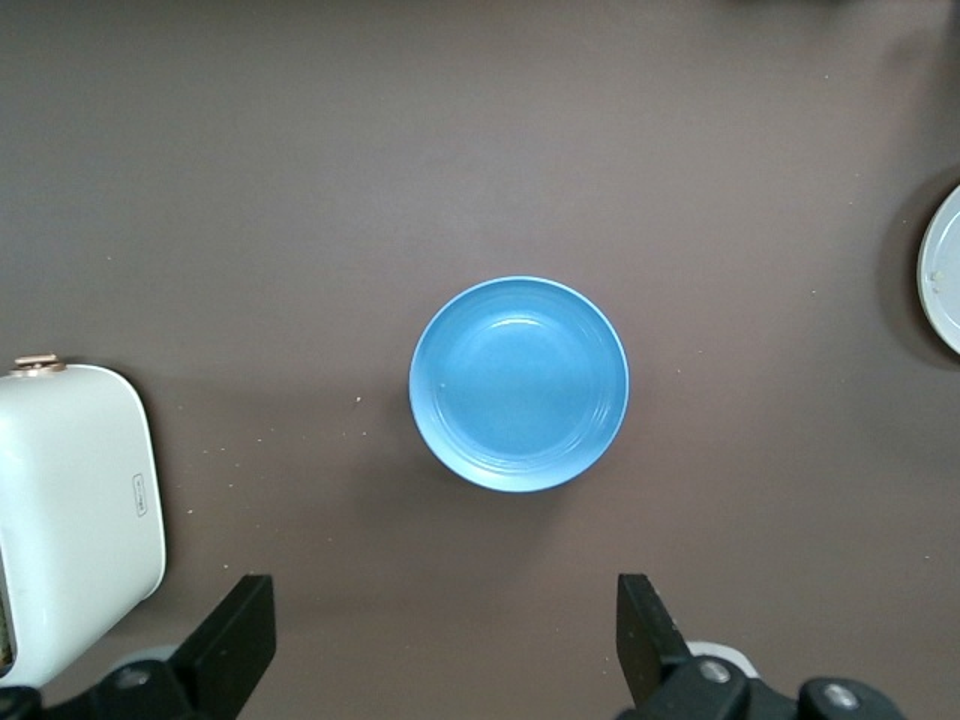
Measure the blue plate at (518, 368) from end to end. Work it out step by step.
Physical span ≈ 19.7 cm
Edge pixels: (410, 384), (627, 384)
Apparent span = 627 - 410 = 217 px
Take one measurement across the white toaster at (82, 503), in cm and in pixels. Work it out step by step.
Physical span ≈ 23.3 cm
Edge pixels: (82, 365), (82, 653)
Apparent span = 653 - 365 = 288 px
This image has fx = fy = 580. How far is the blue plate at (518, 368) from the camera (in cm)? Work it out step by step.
Distance = focal length * physical span / apparent span = 580 * 19.7 / 217 = 52.7 cm
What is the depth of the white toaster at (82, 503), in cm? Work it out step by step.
Distance = focal length * physical span / apparent span = 580 * 23.3 / 288 = 46.9 cm
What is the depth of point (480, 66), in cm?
51.3
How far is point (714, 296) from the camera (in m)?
0.55
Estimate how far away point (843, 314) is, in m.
0.55
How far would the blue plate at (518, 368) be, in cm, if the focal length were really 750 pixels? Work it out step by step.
Distance = focal length * physical span / apparent span = 750 * 19.7 / 217 = 68.1 cm
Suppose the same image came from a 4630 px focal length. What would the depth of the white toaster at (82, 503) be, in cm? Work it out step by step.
Distance = focal length * physical span / apparent span = 4630 * 23.3 / 288 = 374.6 cm
